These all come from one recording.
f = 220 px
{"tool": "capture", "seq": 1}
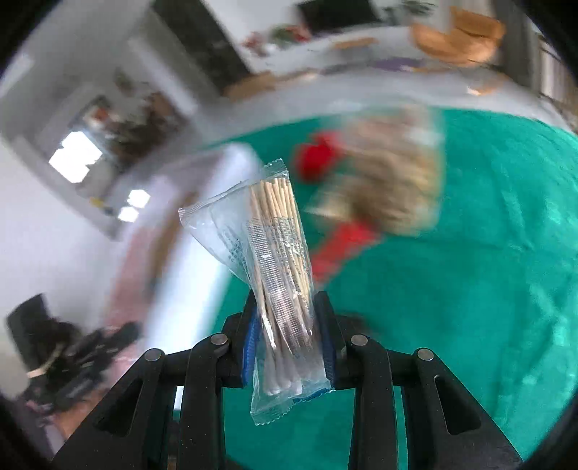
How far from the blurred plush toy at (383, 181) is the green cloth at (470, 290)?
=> 165mm
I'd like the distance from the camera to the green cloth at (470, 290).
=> 189mm
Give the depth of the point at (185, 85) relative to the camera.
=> 3084mm
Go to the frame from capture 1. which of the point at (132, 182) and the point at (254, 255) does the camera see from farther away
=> the point at (132, 182)
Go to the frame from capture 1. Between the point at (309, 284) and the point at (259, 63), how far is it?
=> 3230mm
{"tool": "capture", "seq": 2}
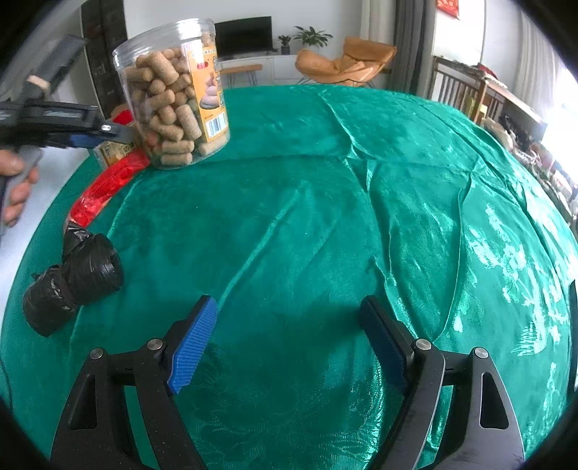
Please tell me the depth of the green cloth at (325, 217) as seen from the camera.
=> 154mm
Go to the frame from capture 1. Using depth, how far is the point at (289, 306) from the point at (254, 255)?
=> 29mm
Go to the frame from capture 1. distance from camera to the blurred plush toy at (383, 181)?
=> 203mm
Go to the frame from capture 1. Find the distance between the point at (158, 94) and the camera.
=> 2973mm
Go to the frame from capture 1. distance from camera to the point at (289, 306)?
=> 102mm
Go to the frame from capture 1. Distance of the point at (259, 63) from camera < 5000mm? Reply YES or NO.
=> YES
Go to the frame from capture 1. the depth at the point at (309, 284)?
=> 108mm
